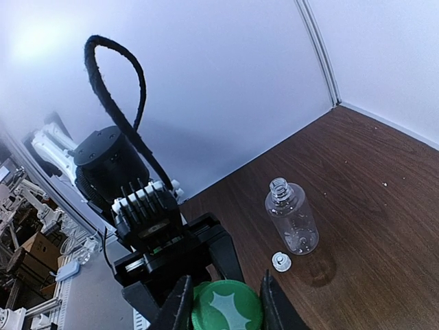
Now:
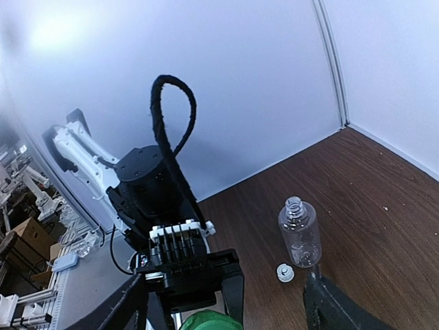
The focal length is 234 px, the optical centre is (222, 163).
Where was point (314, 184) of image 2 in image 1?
[307, 167]
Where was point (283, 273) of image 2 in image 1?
[279, 262]
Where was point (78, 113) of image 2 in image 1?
[54, 115]
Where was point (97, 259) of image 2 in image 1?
[97, 264]
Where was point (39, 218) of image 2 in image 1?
[42, 231]
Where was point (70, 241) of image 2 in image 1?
[71, 249]
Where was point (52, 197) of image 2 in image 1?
[54, 209]
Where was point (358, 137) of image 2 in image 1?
[350, 115]
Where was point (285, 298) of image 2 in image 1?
[283, 288]
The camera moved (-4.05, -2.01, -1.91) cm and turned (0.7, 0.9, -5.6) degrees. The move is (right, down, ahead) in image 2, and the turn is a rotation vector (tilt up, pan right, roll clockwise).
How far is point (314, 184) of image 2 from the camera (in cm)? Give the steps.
In image 1: (307, 167)
Lens distortion: too large to triangulate
Estimated depth: about 60.7 cm
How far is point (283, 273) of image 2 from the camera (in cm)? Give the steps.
In image 1: (279, 262)
Lens distortion: too large to triangulate
Estimated depth: about 41.9 cm
